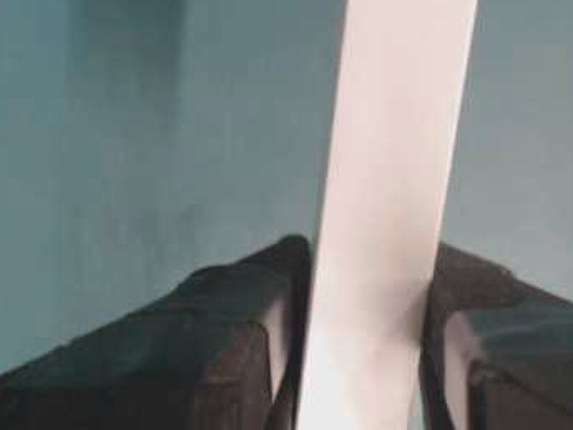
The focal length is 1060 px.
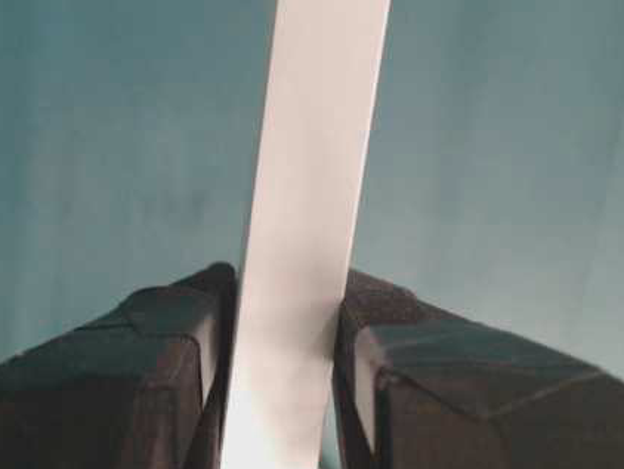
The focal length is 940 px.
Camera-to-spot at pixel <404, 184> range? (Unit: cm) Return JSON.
{"value_cm": 48.1}
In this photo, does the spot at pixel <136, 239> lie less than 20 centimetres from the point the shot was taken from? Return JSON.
{"value": false}
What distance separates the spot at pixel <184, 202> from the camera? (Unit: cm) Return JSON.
{"value_cm": 45.2}
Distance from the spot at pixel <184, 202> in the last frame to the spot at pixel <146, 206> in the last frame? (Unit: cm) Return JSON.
{"value_cm": 1.8}
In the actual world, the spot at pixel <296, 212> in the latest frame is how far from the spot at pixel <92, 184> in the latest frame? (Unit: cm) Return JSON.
{"value_cm": 33.2}
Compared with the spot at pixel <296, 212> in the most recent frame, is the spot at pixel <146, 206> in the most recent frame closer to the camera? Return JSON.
{"value": false}
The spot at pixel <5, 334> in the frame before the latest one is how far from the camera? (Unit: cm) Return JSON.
{"value_cm": 34.5}
